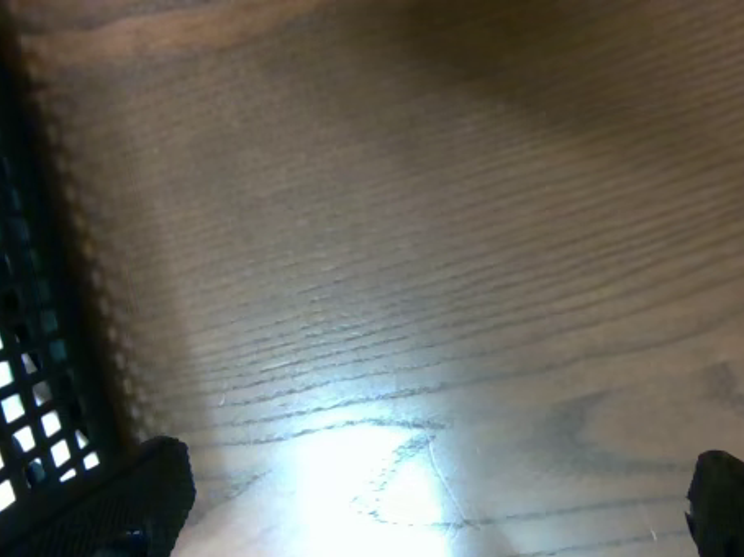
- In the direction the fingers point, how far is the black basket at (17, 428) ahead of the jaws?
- 7.1 centimeters.
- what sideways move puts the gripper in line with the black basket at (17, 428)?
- Left 14.3 centimeters.
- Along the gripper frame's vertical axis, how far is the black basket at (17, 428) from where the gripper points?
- Down 4.6 centimeters.
